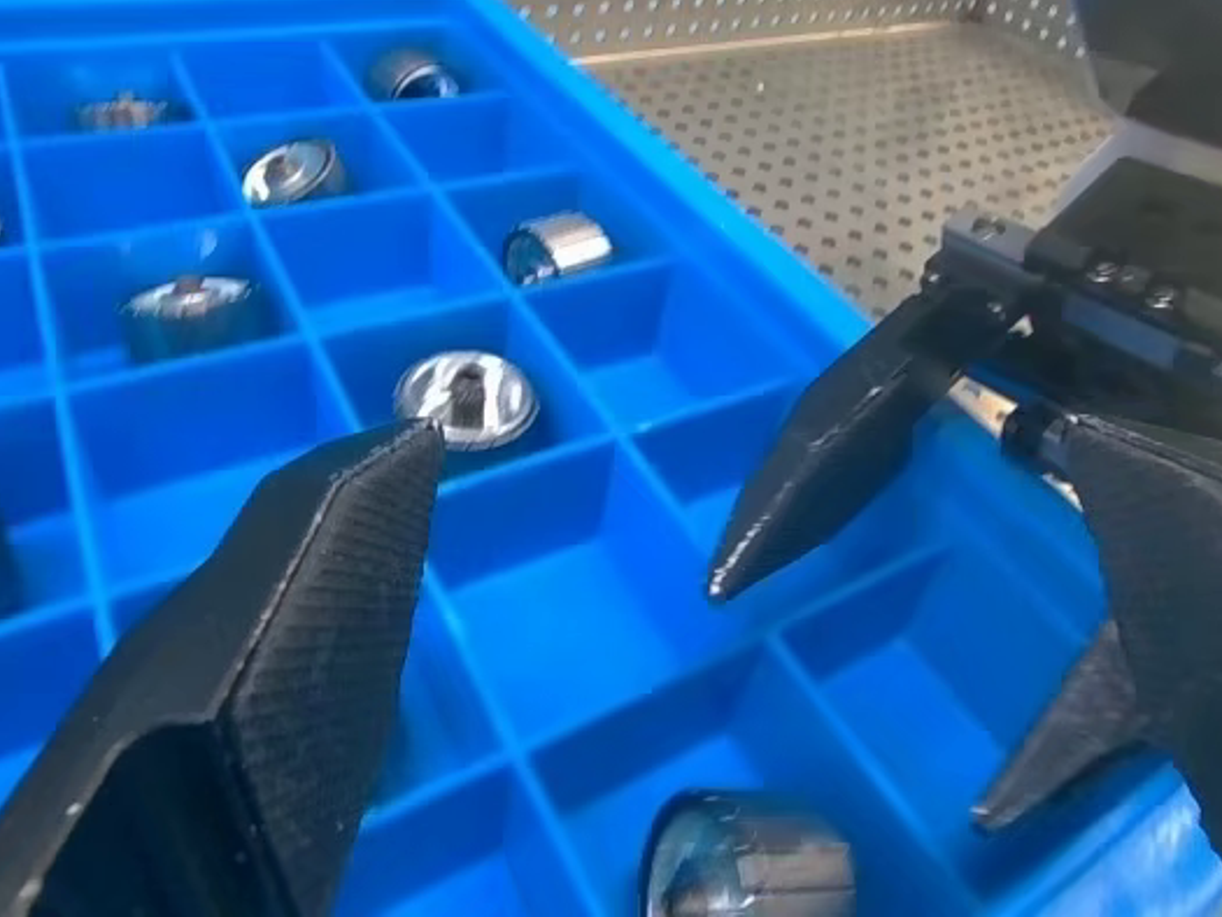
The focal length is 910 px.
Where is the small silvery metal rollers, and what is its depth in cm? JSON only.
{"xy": [466, 399], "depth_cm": 21.1}
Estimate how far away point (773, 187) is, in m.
0.39
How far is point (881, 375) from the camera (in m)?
0.16
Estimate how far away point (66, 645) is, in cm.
14.7
